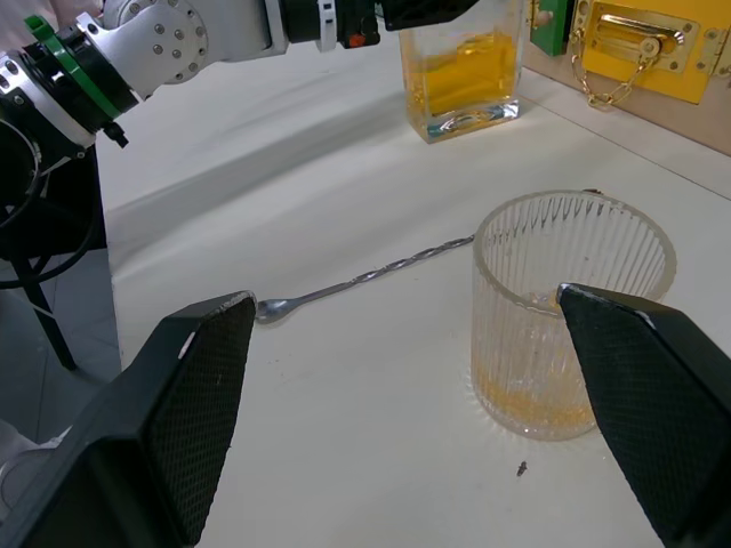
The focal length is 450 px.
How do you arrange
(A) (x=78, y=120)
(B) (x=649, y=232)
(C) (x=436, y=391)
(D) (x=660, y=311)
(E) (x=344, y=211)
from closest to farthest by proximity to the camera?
(D) (x=660, y=311) < (B) (x=649, y=232) < (C) (x=436, y=391) < (A) (x=78, y=120) < (E) (x=344, y=211)

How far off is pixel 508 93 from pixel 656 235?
0.266 metres

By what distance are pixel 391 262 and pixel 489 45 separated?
198mm

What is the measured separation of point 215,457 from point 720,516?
0.076 meters

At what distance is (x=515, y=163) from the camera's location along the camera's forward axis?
359 mm

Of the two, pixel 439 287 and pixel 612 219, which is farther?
pixel 439 287

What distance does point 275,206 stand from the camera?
0.364 m

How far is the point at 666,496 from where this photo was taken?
0.069 meters

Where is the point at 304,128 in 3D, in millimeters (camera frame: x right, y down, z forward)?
(-61, -141, 445)

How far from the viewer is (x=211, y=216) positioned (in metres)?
0.367

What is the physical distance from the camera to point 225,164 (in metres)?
0.419

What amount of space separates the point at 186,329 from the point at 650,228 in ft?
0.549

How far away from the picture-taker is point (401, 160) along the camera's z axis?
0.384 metres

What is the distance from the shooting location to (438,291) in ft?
0.916

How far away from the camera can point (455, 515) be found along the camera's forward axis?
0.629 feet

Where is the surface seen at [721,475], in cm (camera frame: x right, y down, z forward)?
(4.8, 2.8, 5.9)

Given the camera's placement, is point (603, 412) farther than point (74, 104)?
No

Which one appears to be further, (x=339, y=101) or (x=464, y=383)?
(x=339, y=101)

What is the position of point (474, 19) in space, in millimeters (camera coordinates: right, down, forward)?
(83, -190, 336)

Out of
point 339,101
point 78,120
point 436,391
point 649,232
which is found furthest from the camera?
point 339,101

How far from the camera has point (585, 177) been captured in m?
0.335

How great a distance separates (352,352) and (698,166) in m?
0.285

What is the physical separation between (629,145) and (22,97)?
42.4cm
